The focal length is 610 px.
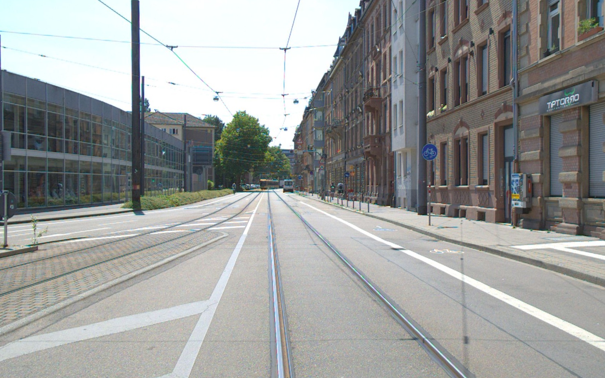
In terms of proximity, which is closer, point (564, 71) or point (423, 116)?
point (564, 71)

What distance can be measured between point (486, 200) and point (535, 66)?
6.04 meters

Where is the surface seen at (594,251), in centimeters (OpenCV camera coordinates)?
(601, 122, 1244)

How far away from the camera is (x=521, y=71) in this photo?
19698mm

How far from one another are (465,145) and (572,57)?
968 cm

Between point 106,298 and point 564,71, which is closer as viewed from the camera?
point 106,298

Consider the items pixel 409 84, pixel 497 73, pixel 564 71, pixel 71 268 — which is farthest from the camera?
pixel 409 84

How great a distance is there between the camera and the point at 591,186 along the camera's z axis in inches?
633

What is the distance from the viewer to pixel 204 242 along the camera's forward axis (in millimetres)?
16398

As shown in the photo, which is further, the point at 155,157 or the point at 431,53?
the point at 155,157

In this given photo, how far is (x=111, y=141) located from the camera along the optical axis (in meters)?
46.9

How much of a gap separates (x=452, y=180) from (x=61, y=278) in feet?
66.8

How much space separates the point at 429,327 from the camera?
656cm

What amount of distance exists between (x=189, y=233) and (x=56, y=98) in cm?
2270

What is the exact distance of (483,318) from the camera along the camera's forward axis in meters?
7.12

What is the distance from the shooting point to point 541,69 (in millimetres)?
18441

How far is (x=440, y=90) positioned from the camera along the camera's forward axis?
96.3 ft

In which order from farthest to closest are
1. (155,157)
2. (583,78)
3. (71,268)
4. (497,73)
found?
(155,157) → (497,73) → (583,78) → (71,268)

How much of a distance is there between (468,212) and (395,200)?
573 inches

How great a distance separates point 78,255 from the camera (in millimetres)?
13457

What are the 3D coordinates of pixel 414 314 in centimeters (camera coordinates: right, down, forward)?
(133, 143, 729)

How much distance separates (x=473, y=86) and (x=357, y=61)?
107 feet

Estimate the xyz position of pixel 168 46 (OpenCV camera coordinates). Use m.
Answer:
(-4.07, -4.13, 18.81)
